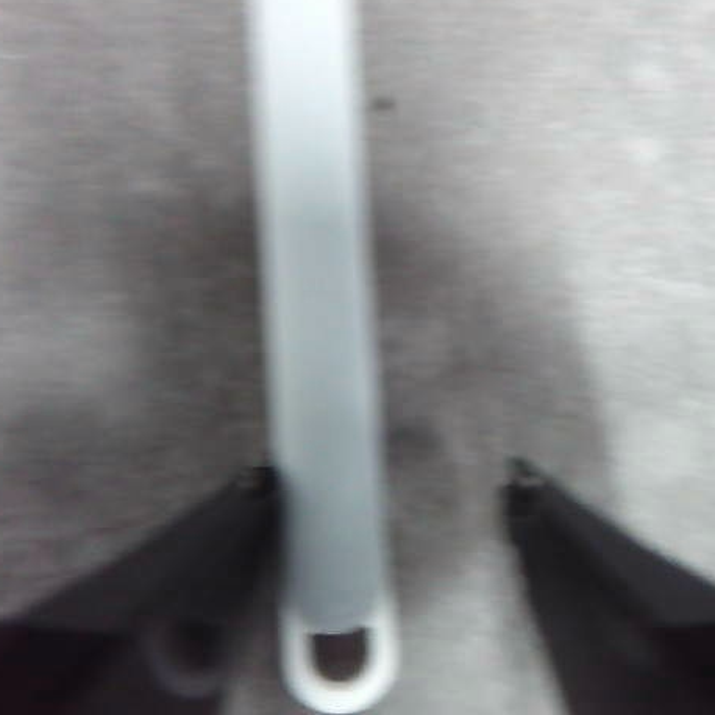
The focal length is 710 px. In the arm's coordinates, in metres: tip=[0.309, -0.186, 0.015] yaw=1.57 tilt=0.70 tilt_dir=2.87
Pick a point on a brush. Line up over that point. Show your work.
Brush: pixel (317, 358)
Spot straight below the gripper: (382, 488)
Gap right in the picture: about -0.015 m
Gap up in the picture: about 0.021 m
Picture right, in the arm's axes = (cos(yaw), sin(yaw)) = (cos(1.57), sin(1.57)) = (0.001, 1.000)
Picture up, in the arm's axes = (-sin(yaw), cos(yaw)) = (-1.000, 0.001)
Move = gap right * picture right + gap up * picture up = -0.015 * (0.001, 1.000) + 0.021 * (-1.000, 0.001) = (-0.021, -0.015) m
Goal = tip + move = (0.309, -0.186) + (-0.021, -0.015) = (0.288, -0.201) m
Distance to move = sqrt((-0.021)^2 + (-0.015)^2) = 0.026 m
Lined up before moving (within 0.02 m)? 0.026 >= 0.02, so no
